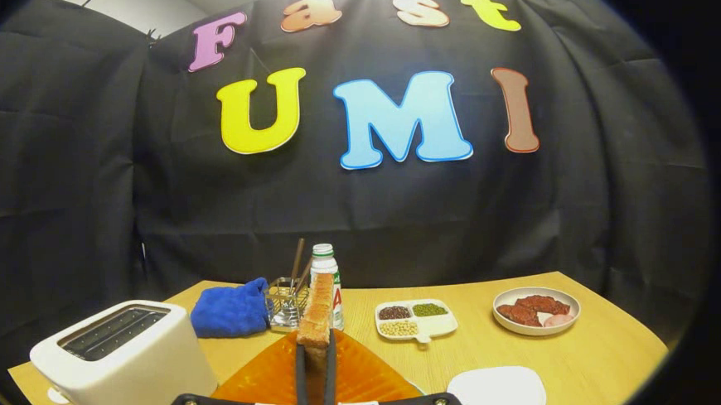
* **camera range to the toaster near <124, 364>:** 0.124 m
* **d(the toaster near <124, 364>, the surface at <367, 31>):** 1.055 m
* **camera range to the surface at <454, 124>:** 0.699 m
